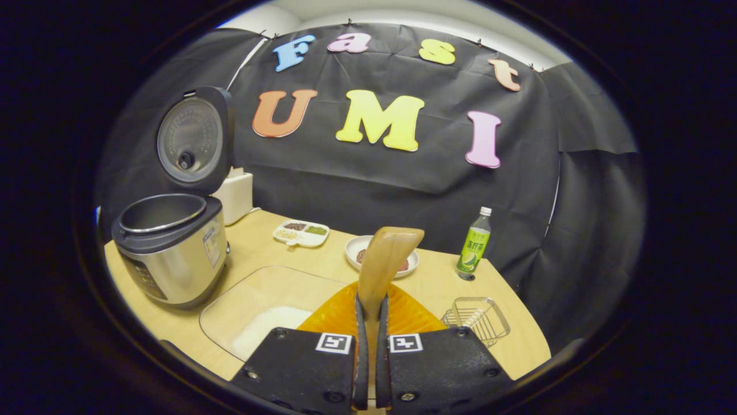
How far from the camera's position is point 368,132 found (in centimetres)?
73.6

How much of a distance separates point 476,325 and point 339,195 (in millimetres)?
729

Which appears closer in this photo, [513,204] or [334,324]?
[334,324]

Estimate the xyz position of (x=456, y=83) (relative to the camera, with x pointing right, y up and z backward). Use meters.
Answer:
(0.444, 0.742, -0.641)

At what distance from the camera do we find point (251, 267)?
1.133 feet

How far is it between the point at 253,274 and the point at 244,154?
0.72 meters

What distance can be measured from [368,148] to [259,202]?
585mm

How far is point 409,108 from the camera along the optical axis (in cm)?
70.9

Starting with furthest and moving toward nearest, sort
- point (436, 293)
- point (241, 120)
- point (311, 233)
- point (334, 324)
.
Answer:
point (241, 120) → point (311, 233) → point (436, 293) → point (334, 324)

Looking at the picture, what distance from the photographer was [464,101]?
0.66 m

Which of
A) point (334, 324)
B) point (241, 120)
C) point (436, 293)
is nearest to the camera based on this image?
point (334, 324)

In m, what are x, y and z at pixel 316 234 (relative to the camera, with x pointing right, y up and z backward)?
(-0.173, -0.084, -0.589)

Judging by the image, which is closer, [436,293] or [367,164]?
[436,293]

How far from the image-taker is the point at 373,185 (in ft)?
2.58

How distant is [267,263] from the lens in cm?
38.3

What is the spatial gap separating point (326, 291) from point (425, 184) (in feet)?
2.03

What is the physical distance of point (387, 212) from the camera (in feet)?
2.65

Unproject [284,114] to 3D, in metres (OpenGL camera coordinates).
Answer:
(-0.399, 0.515, -0.694)

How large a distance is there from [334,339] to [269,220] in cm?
70.3

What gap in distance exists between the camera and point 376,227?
2.709 feet

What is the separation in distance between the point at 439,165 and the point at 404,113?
30.6cm

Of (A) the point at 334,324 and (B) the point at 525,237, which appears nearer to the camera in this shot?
(A) the point at 334,324

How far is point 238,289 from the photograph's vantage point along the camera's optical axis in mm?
263
